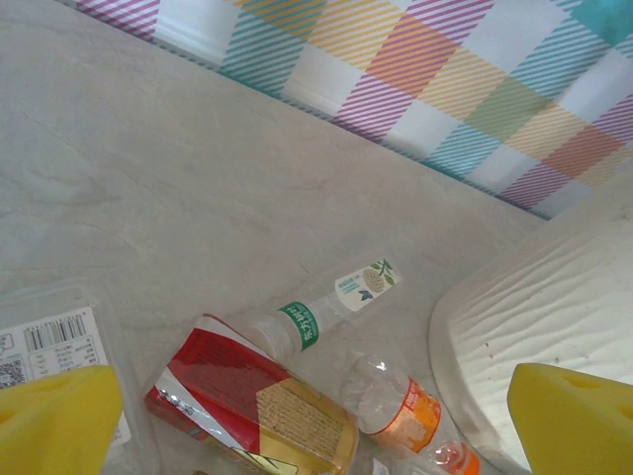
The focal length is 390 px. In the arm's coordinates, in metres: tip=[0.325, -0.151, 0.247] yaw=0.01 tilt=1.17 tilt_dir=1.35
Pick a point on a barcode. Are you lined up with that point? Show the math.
Barcode: pixel (54, 342)
Going straight down, the gripper lands: below the picture
Error right in the picture ≈ -0.075 m
Error up in the picture ≈ 0.061 m
Picture right, in the arm's axes = (cos(yaw), sin(yaw)) = (cos(0.01), sin(0.01)) = (1.000, 0.010)
Picture up, in the arm's axes = (-sin(yaw), cos(yaw)) = (-0.010, 1.000)
Move = error right * picture right + error up * picture up = -0.075 * (1.000, 0.010) + 0.061 * (-0.010, 1.000) = (-0.076, 0.060) m
Target = tip + move = (0.325, -0.151) + (-0.076, 0.060) = (0.249, -0.091) m
Length of the move = sqrt((-0.076)^2 + 0.060^2) = 0.097 m
Lined up (within 0.02 m)? 0.097 >= 0.02, so no
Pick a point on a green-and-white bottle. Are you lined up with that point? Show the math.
Green-and-white bottle: pixel (319, 315)
Going straight down, the gripper lands: below the picture
Error right in the picture ≈ 0.100 m
Error up in the picture ≈ 0.118 m
Picture right, in the arm's axes = (cos(yaw), sin(yaw)) = (cos(0.01), sin(0.01)) = (1.000, 0.010)
Picture up, in the arm's axes = (-sin(yaw), cos(yaw)) = (-0.010, 1.000)
Move = error right * picture right + error up * picture up = 0.100 * (1.000, 0.010) + 0.118 * (-0.010, 1.000) = (0.099, 0.119) m
Target = tip + move = (0.325, -0.151) + (0.099, 0.119) = (0.424, -0.032) m
Length of the move = sqrt(0.099^2 + 0.119^2) = 0.155 m
Lined up (within 0.02 m)? 0.155 >= 0.02, so no
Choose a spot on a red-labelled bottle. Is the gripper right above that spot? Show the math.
Red-labelled bottle: pixel (408, 418)
Going straight down, the gripper lands: below the picture
Error right in the picture ≈ 0.177 m
Error up in the picture ≈ 0.045 m
Picture right, in the arm's axes = (cos(yaw), sin(yaw)) = (cos(0.01), sin(0.01)) = (1.000, 0.010)
Picture up, in the arm's axes = (-sin(yaw), cos(yaw)) = (-0.010, 1.000)
Move = error right * picture right + error up * picture up = 0.177 * (1.000, 0.010) + 0.045 * (-0.010, 1.000) = (0.177, 0.047) m
Target = tip + move = (0.325, -0.151) + (0.177, 0.047) = (0.502, -0.104) m
Length of the move = sqrt(0.177^2 + 0.047^2) = 0.183 m
Lined up (within 0.02 m)? 0.183 >= 0.02, so no
